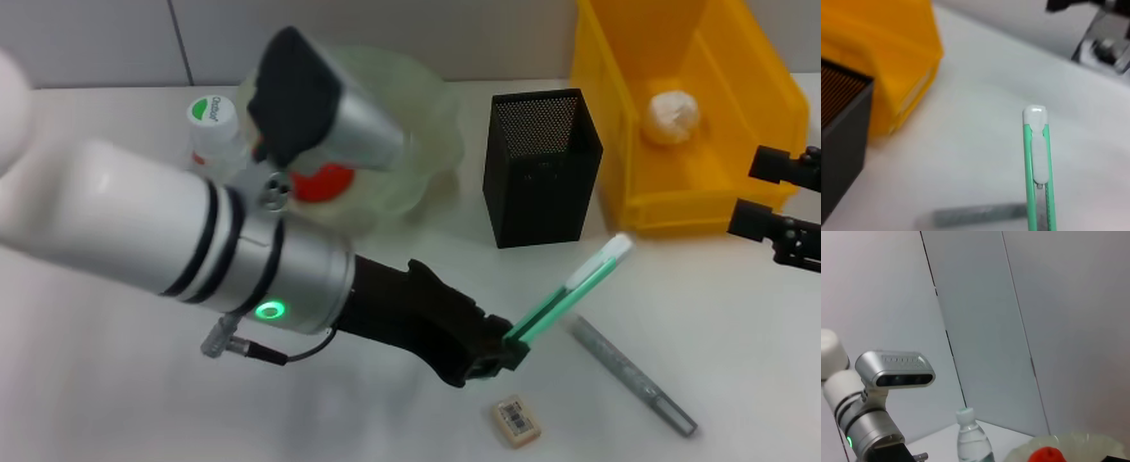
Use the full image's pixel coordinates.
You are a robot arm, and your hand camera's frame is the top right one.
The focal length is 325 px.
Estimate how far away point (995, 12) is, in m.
0.66
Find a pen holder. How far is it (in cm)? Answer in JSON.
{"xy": [824, 129], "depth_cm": 20.5}
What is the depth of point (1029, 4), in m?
0.64
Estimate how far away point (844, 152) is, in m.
0.25
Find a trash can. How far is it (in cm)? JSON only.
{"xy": [867, 59], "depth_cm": 27.7}
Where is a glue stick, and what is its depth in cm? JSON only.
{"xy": [979, 214], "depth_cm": 30.7}
